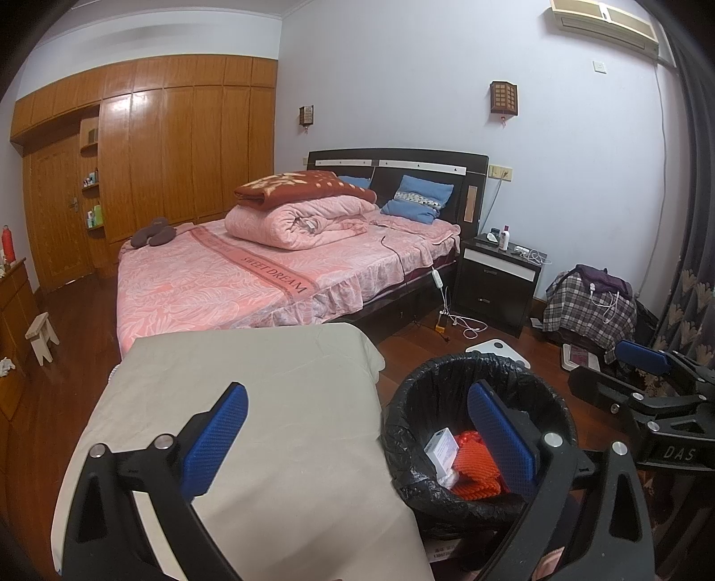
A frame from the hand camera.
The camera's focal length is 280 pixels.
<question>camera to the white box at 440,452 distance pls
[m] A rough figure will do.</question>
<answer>Roughly 0.4 m</answer>
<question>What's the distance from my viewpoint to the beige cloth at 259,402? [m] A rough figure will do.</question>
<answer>Roughly 0.4 m</answer>
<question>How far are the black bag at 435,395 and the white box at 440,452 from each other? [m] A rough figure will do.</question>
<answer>Roughly 0.1 m</answer>
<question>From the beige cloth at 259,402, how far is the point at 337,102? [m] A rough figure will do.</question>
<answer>Roughly 2.8 m</answer>
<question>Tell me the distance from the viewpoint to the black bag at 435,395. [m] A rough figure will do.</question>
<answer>Roughly 0.5 m</answer>
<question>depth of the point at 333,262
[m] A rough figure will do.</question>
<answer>Roughly 1.2 m</answer>
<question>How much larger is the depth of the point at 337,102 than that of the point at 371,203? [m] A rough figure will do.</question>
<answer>Roughly 0.7 m</answer>
